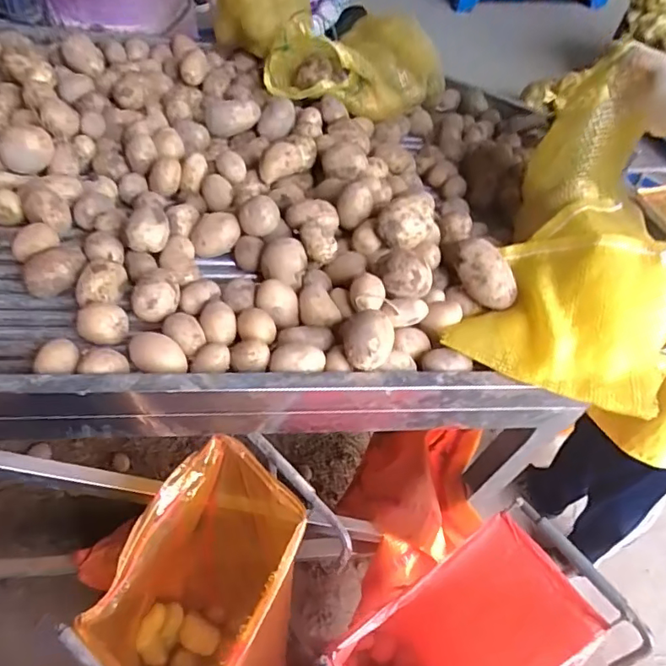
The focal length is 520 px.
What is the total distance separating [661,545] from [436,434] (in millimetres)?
861

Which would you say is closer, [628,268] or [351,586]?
[628,268]

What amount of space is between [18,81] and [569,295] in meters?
1.01

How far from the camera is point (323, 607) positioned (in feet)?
4.18

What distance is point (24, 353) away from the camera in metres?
0.62

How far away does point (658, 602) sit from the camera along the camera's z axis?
1392mm

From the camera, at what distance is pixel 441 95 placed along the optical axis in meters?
1.28

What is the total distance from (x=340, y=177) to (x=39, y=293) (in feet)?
1.68

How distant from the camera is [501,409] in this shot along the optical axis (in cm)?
72.6

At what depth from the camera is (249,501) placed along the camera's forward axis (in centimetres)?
85.0

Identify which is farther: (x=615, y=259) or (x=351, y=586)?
(x=351, y=586)

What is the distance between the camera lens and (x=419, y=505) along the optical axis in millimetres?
1019

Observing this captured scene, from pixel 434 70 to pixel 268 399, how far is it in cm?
90.1

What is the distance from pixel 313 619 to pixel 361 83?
3.998 feet

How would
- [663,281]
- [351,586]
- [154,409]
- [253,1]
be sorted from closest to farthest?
[154,409] < [663,281] < [253,1] < [351,586]

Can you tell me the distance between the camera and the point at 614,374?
0.69m

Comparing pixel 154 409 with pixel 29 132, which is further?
pixel 29 132

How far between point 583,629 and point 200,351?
59.7 cm

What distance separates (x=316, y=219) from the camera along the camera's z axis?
0.81m

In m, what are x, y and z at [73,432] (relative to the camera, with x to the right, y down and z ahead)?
(-0.317, 0.123, 0.590)

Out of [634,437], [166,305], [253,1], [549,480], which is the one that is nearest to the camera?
[166,305]

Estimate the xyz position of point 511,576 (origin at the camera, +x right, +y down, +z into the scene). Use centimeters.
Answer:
(24.3, 33.8, 70.3)

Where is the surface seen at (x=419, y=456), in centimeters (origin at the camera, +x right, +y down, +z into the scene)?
(18.0, 27.2, 111.4)
